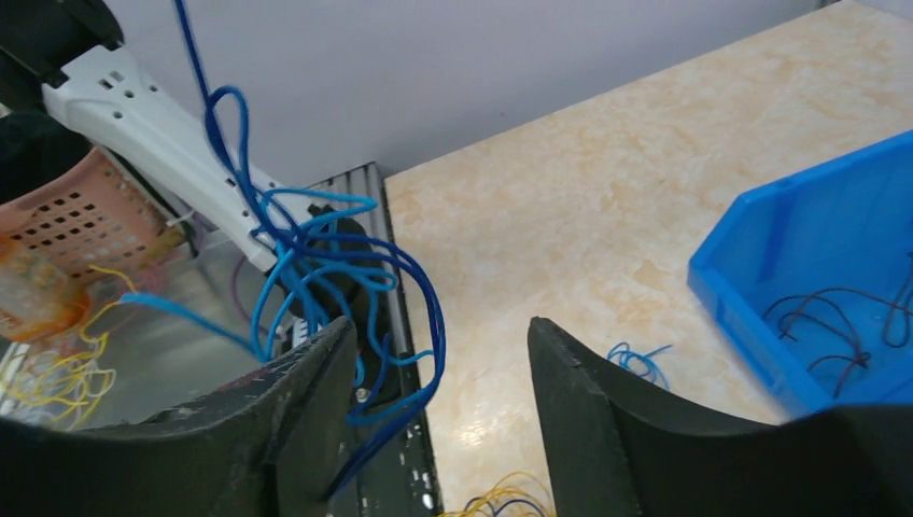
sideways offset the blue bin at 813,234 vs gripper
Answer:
Right: 29.2 cm
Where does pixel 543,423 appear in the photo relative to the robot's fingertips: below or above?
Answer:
Below
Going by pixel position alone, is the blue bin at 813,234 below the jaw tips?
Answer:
No
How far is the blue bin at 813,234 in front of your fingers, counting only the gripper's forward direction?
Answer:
17.5 cm
